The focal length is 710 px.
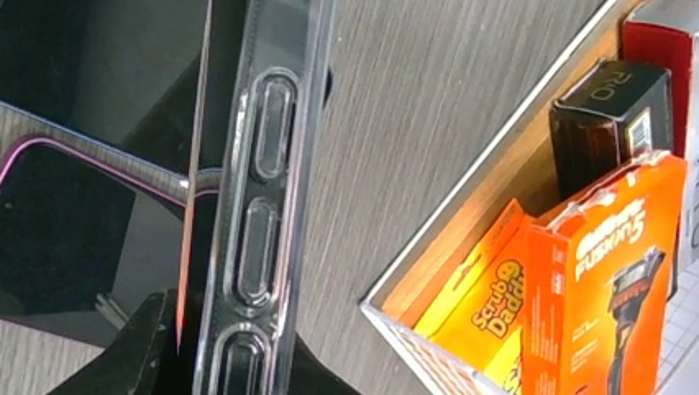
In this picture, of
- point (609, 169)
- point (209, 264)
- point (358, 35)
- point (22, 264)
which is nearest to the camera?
point (209, 264)

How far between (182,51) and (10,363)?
5.64 inches

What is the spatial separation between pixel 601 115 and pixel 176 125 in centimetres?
24.1

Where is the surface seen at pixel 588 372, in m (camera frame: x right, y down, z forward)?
(0.133, 0.100, 0.424)

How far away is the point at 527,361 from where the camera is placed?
41.6 cm

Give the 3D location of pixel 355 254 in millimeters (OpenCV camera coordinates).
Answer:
(2, 31, 382)

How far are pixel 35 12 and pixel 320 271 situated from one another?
196 mm

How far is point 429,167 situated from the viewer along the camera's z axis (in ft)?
1.307

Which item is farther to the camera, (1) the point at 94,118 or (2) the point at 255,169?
(1) the point at 94,118

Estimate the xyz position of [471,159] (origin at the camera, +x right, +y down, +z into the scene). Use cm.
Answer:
(6.7, -2.1, 42.0)

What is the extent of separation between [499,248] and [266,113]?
0.369m

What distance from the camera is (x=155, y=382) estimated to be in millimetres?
91

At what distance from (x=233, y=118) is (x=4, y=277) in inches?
7.98

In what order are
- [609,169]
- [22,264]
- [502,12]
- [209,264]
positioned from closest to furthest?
[209,264] → [22,264] → [502,12] → [609,169]

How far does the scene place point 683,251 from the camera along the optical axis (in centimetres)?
51.0

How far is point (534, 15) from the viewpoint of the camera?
0.413m

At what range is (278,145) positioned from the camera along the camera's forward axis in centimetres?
8.2

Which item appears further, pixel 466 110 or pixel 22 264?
pixel 466 110

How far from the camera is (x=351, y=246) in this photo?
37.8cm

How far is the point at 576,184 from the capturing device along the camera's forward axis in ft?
1.470

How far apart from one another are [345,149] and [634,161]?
15.8 cm

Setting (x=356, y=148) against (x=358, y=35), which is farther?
(x=356, y=148)

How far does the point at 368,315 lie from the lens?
1.294 feet
